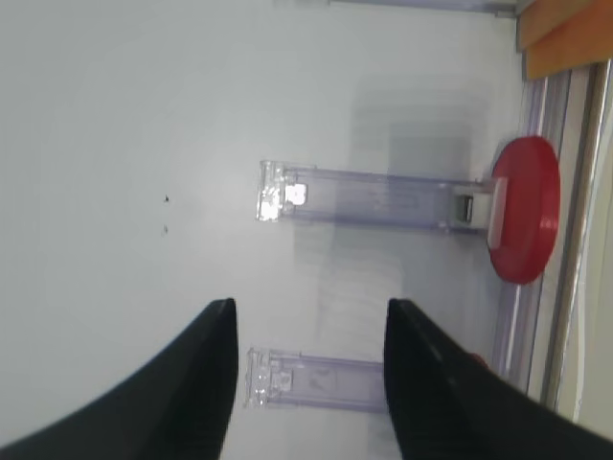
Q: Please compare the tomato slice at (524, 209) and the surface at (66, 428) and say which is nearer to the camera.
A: the surface at (66, 428)
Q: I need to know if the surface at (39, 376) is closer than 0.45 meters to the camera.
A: yes
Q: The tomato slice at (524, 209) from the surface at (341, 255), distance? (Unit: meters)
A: about 0.118 meters
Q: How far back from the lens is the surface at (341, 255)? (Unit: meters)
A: about 0.316 meters
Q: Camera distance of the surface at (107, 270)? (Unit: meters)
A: about 0.321 meters
